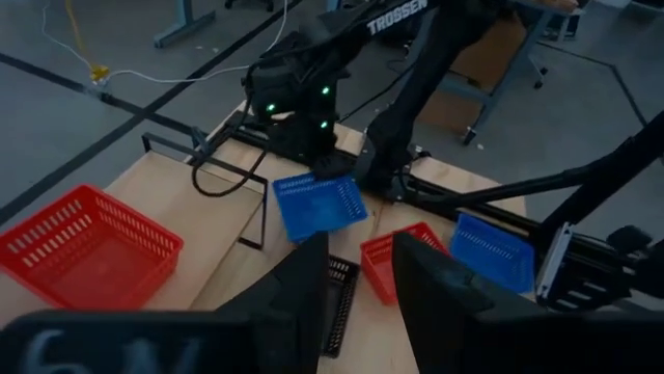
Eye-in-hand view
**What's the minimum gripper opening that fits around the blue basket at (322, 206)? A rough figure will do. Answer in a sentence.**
The estimated width of the blue basket at (322, 206) is 15 centimeters.

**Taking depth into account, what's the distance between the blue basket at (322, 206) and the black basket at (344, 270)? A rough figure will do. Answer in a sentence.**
The Euclidean distance from the blue basket at (322, 206) to the black basket at (344, 270) measures 15 centimeters.

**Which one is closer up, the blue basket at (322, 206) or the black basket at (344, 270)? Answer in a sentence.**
Comparing the blue basket at (322, 206) and the black basket at (344, 270), the smaller distance from the camera belongs to the black basket.

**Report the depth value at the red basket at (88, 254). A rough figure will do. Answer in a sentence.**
From where the picture was taken, the red basket at (88, 254) is about 39 centimeters away.

